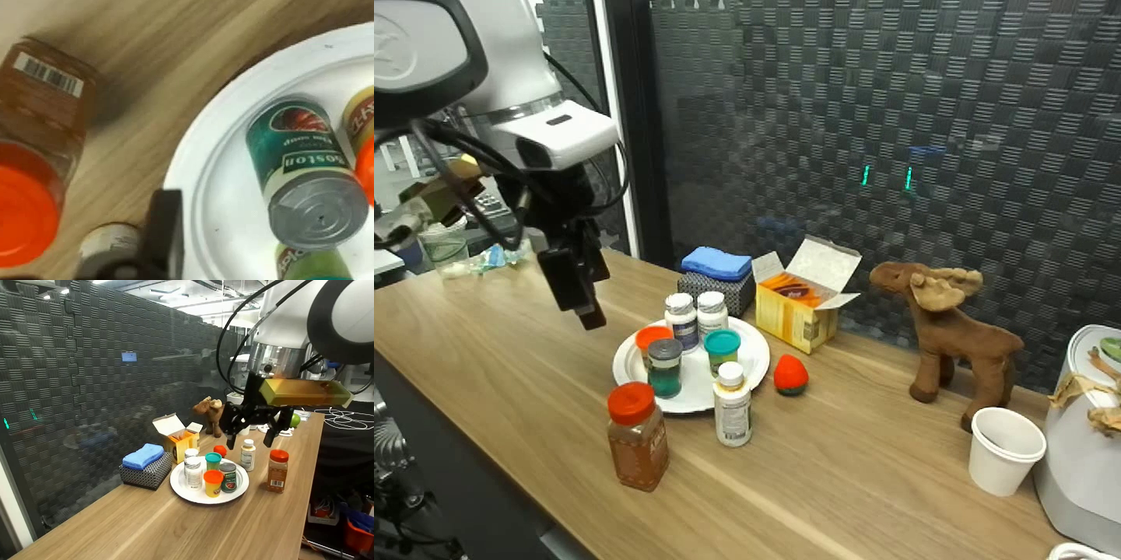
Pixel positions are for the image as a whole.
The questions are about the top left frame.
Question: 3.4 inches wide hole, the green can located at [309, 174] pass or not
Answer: yes

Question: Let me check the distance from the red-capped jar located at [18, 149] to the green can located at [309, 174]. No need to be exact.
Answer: about 5 inches

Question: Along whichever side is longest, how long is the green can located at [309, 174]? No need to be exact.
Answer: about 3 inches

